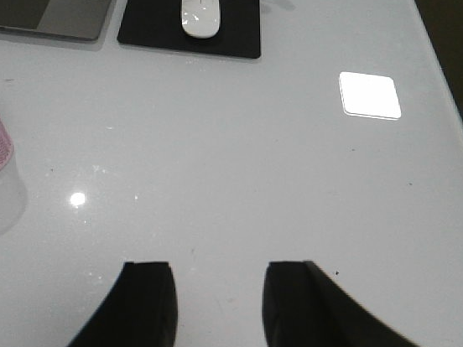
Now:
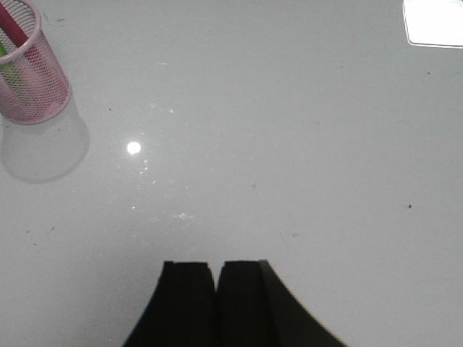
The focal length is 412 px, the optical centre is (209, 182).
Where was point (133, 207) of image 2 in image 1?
[68, 271]
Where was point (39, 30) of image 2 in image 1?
out of view
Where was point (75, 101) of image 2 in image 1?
[15, 161]
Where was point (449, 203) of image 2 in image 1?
[371, 271]
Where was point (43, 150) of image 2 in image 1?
out of view
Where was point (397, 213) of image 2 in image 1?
hidden
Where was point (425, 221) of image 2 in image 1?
[350, 288]
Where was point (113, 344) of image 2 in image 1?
out of view
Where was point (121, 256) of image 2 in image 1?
[51, 323]
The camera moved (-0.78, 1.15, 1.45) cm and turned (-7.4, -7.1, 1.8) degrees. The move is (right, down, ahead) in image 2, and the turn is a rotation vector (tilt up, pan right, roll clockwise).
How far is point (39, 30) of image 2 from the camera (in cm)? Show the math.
In image 1: out of view, so can't triangulate
Estimated depth ≈ 38.5 cm
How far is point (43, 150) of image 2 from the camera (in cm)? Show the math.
In image 1: out of view, so can't triangulate
Estimated depth ≈ 43.8 cm
